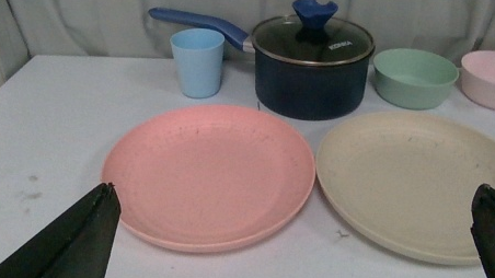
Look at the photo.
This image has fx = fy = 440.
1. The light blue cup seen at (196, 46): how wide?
6.2 cm, roughly.
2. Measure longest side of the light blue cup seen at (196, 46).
Estimated 10.3 cm.
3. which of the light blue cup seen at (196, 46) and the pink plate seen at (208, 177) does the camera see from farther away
The light blue cup, by depth.
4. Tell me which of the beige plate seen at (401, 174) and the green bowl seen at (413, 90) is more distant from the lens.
The green bowl, I'd say.
